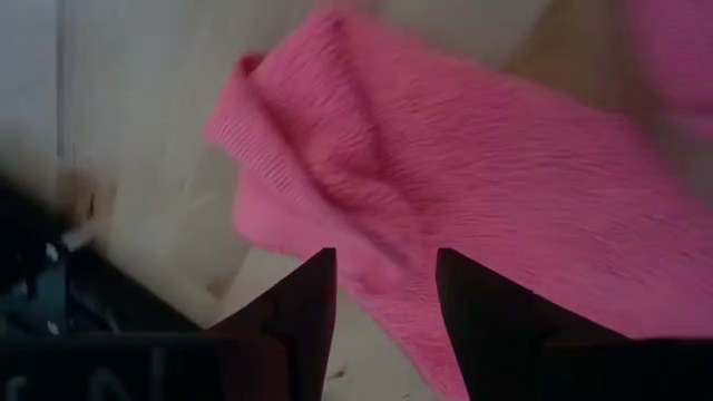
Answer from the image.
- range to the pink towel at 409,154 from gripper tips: 5.1cm
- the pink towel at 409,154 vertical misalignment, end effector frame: 2.5cm up
